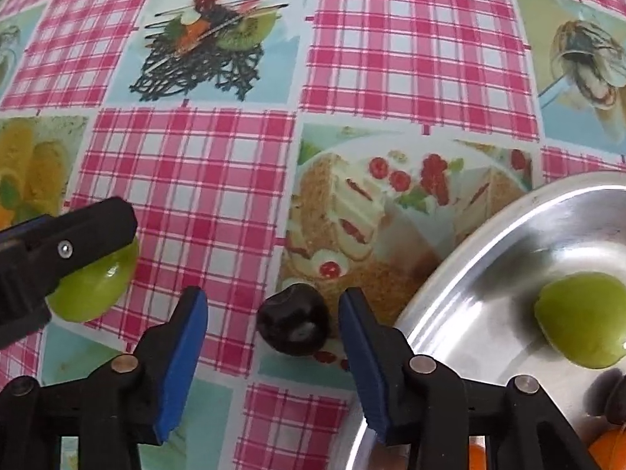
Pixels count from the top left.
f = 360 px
Range to the glossy dark plum near (292, 319)? Answer: approx. 12.7 centimetres
Tell me how wide the glossy dark plum near (292, 319) is. Answer: approx. 2.7 centimetres
